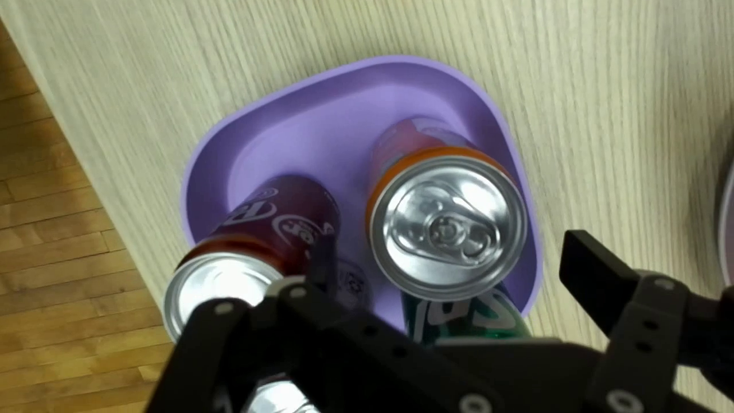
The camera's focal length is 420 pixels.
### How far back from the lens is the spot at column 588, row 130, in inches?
~9.4 in.

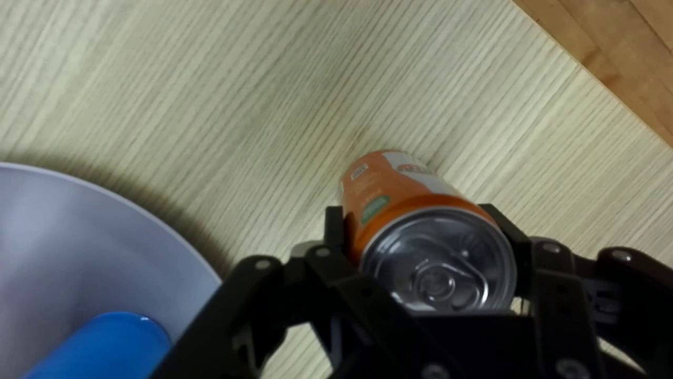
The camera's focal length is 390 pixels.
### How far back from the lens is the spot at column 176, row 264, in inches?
~8.9 in.

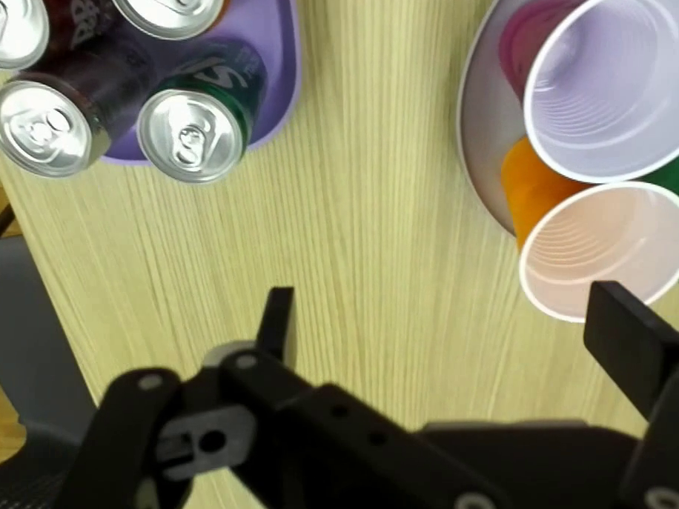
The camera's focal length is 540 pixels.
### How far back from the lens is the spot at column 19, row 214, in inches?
~17.2 in.

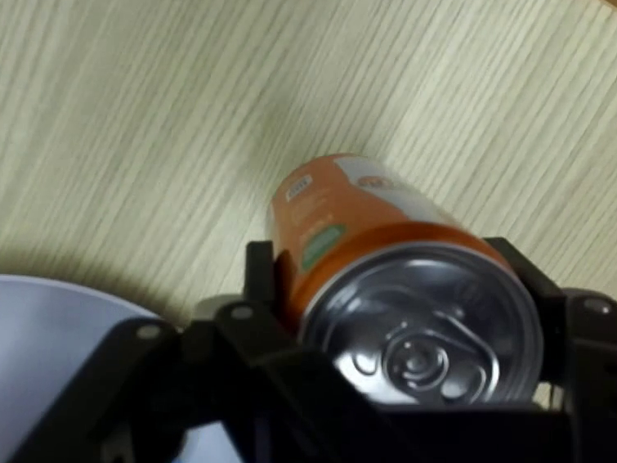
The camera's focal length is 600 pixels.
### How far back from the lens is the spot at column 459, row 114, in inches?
~10.4 in.

